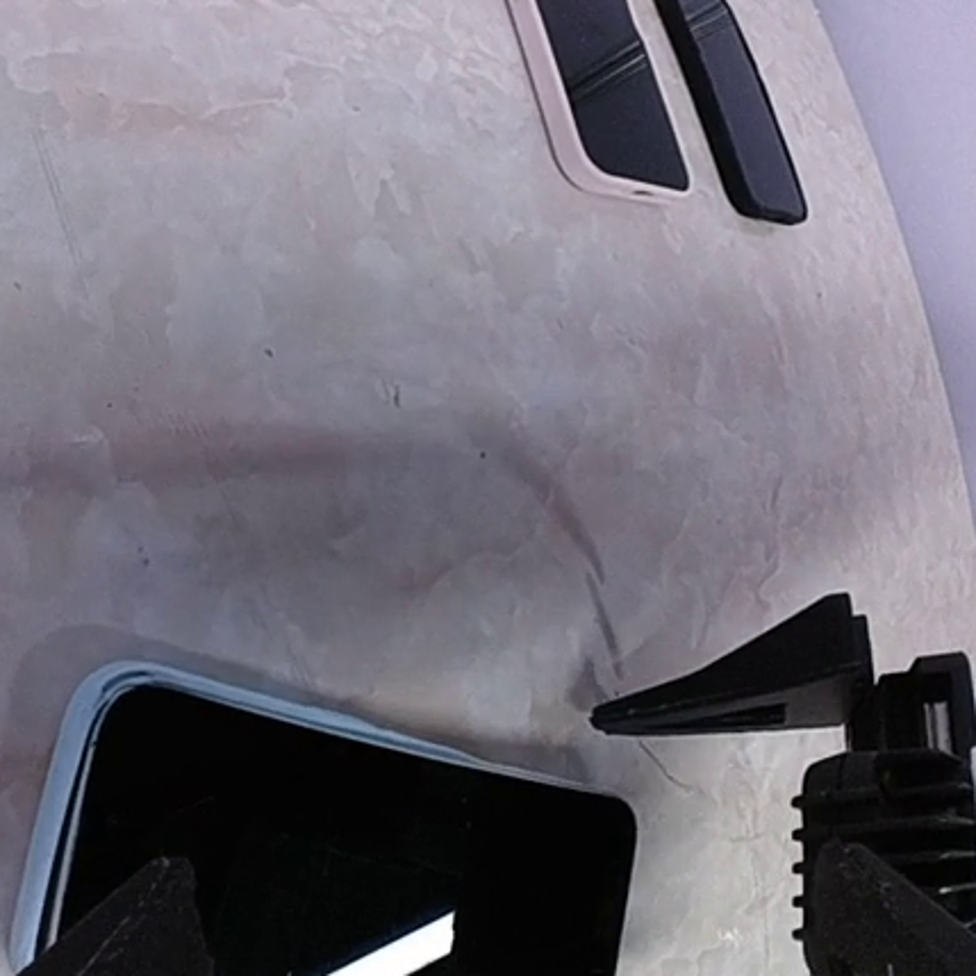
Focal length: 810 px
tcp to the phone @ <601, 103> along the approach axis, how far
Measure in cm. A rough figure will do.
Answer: 25
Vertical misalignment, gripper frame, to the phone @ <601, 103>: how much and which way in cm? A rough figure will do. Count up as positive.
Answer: +10
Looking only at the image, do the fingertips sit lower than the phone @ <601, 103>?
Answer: yes
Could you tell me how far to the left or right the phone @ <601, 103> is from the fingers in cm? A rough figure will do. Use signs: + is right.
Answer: +4
